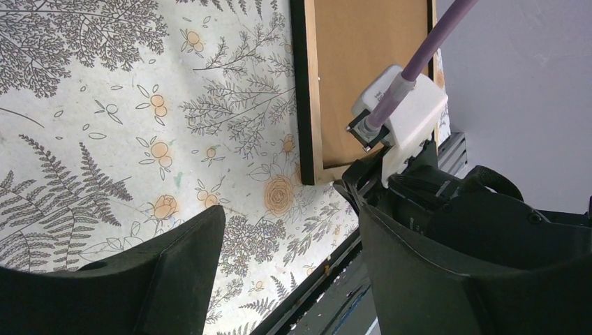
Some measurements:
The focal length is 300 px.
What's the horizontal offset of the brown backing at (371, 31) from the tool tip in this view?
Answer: right: 10 cm
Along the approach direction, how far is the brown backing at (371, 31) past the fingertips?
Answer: approximately 31 cm
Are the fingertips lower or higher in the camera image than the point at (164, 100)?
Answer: lower
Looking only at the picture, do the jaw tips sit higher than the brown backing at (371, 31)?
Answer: no
